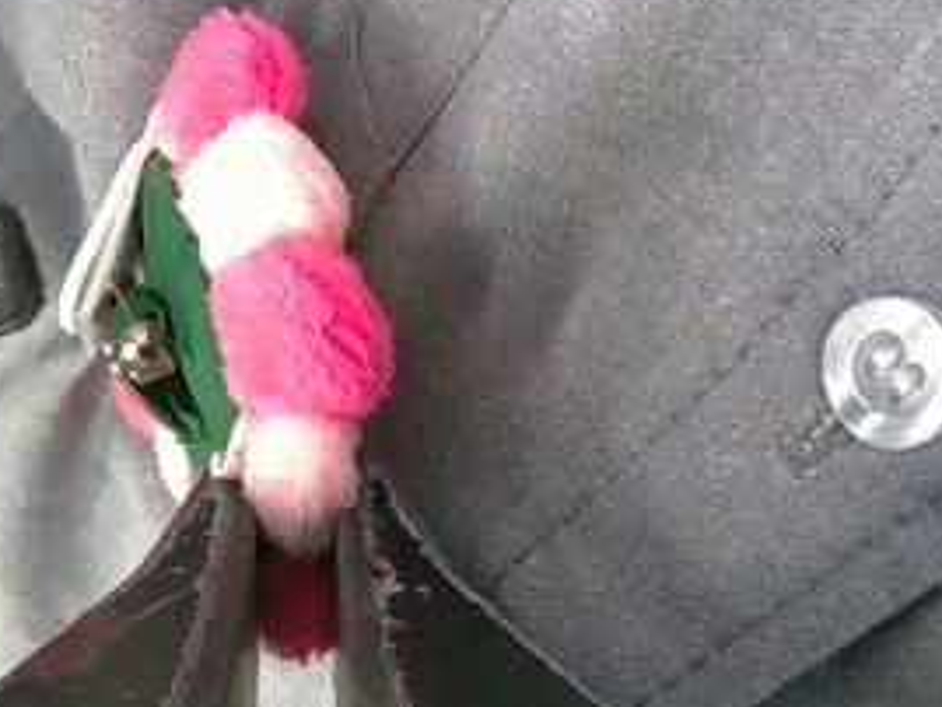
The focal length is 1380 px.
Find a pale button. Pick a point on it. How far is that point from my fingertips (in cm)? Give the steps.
Where the fingertips would meet: at (305, 481), depth ≈ 14.9 cm
Pale button: at (898, 369), depth ≈ 10.2 cm
Forward = object depth - fingertip depth = 10.2 - 14.9 = -4.7 cm
Right of the fingertips ≈ 4.5 cm
Down from the fingertips ≈ -1.5 cm
Total distance = √(forward² + right² + down²) = √((-4.7)² + 4.5² + (-1.5)²) = 6.7 cm
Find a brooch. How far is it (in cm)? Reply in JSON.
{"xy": [253, 288], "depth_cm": 12.2}
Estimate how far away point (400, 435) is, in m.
0.14
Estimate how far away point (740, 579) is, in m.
0.11
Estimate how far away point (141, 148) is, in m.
0.15
